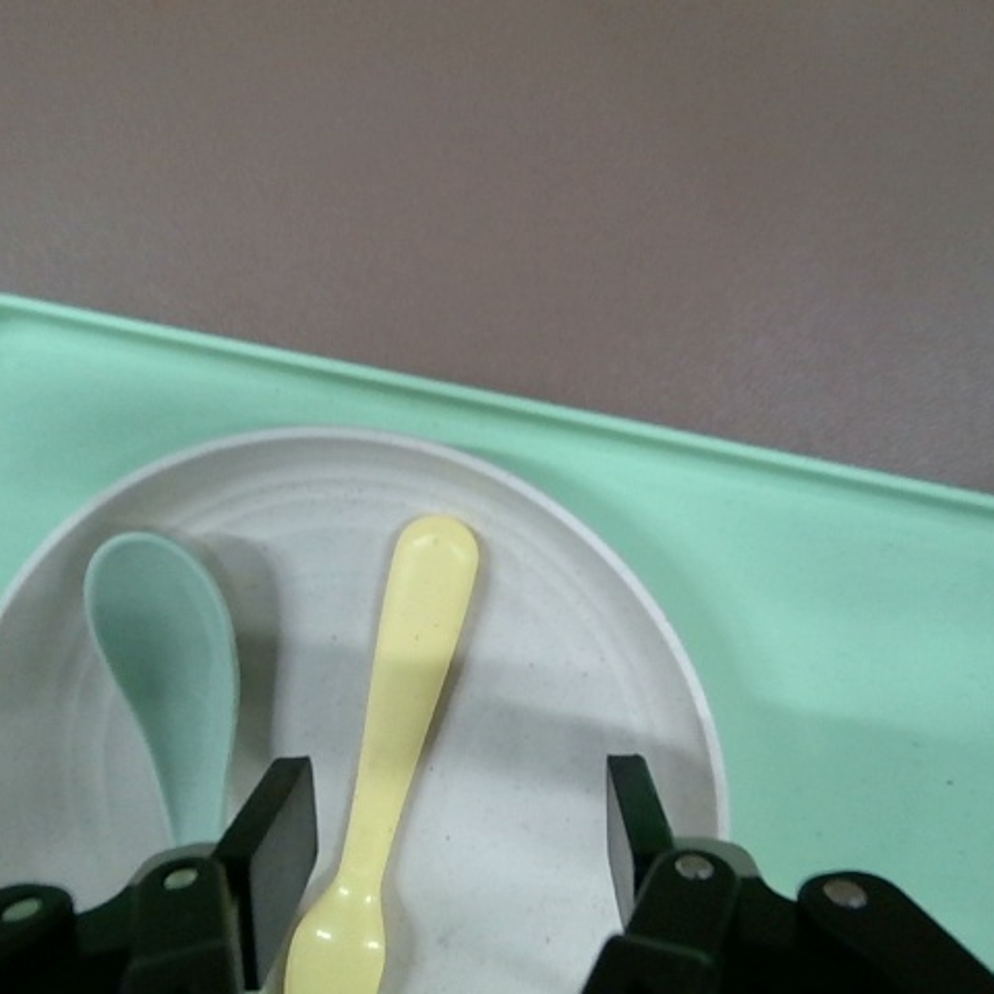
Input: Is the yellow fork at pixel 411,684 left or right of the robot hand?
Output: left
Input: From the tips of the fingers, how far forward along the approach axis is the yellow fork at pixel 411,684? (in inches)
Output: 1.9
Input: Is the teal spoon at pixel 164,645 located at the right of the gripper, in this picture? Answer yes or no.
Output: No
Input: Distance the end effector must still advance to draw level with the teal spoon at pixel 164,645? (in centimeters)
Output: 4.5
